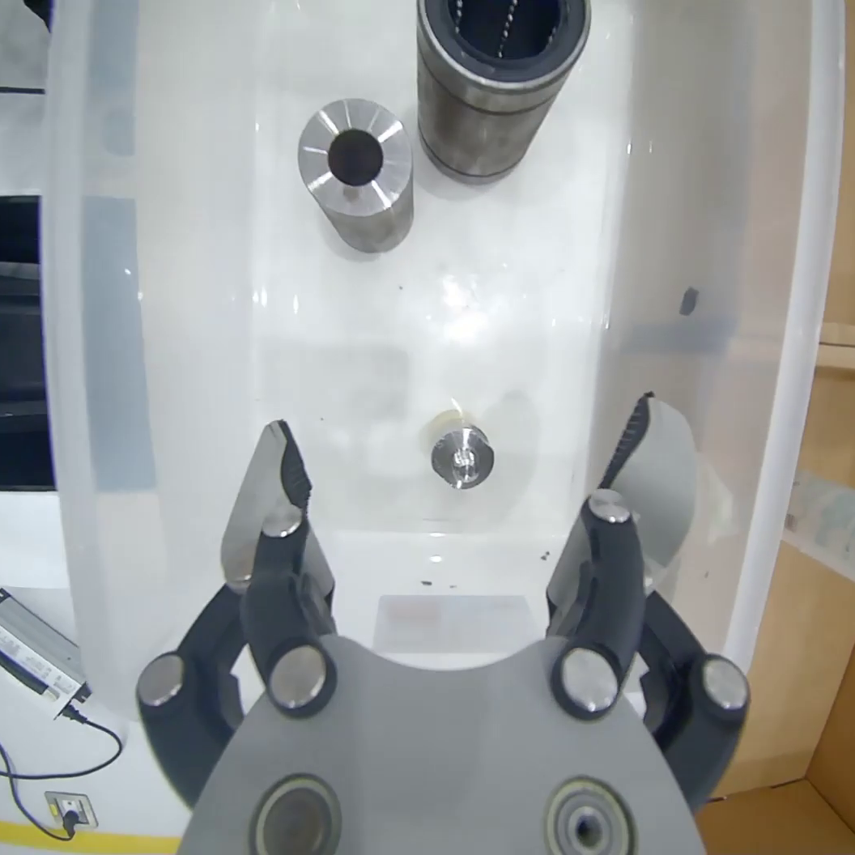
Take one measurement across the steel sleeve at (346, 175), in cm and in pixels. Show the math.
Physical span ≈ 3.7 cm
Edge pixels: (301, 177), (412, 174)
Span in the image = sqrt((412 - 301)^2 + (177 - 174)^2) = 111 px
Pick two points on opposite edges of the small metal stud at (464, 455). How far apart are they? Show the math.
Physical span ≈ 2.4 cm
Edge pixels: (443, 479), (484, 434)
Span in the image = sqrt((484 - 443)^2 + (479 - 434)^2) = 61 px
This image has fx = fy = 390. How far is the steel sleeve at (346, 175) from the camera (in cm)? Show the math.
Depth = focal length * physical span / span in the image = 390 * 3.7 / 111 = 13.0 cm
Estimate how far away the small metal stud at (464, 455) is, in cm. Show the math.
Depth = focal length * physical span / span in the image = 390 * 2.4 / 61 = 15.3 cm
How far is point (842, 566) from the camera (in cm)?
16.0
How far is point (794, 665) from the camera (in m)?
0.241
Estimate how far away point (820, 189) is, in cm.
9.6
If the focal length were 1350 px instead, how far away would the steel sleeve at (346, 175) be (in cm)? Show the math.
Depth = focal length * physical span / span in the image = 1350 * 3.7 / 111 = 45.0 cm
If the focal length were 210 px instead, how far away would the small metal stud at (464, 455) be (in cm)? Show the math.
Depth = focal length * physical span / span in the image = 210 * 2.4 / 61 = 8.3 cm
